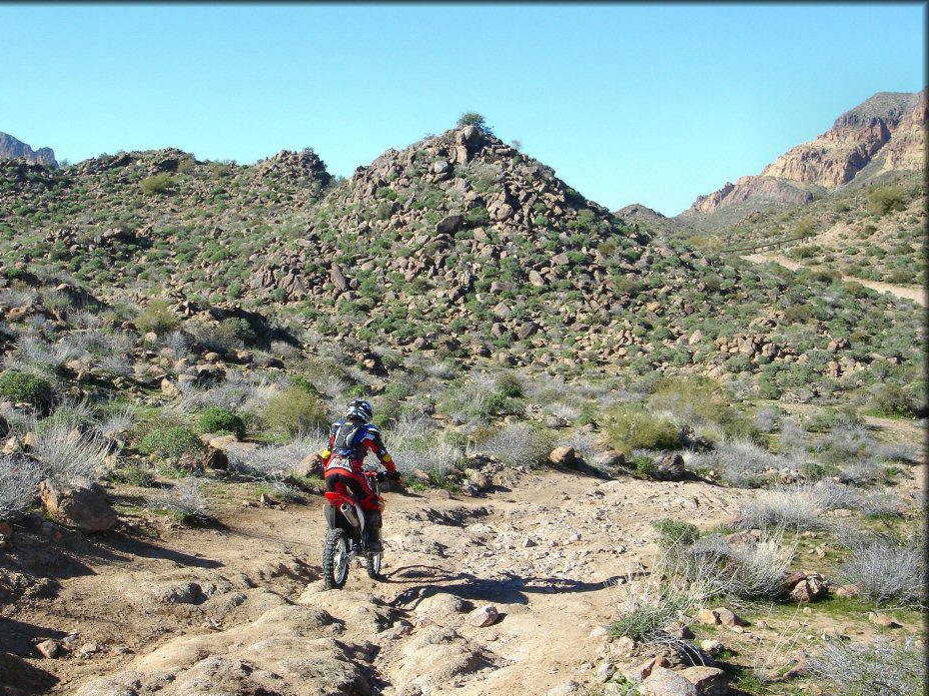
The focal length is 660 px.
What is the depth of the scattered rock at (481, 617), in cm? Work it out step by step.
Endpoints: (468, 623), (499, 610)
Real size: about 28.9 cm
Size in the image = sqrt((499 - 468)^2 + (623 - 610)^2) = 34 px
Depth = focal length * real size / size in the image = 660 * 28.9 / 34 = 561.0 cm
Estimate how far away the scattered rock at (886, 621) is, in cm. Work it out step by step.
Endpoints: (868, 617), (900, 625)
Real size: about 28.1 cm
Size in the image = sqrt((900 - 868)^2 + (625 - 617)^2) = 33 px
Depth = focal length * real size / size in the image = 660 * 28.1 / 33 = 562.0 cm
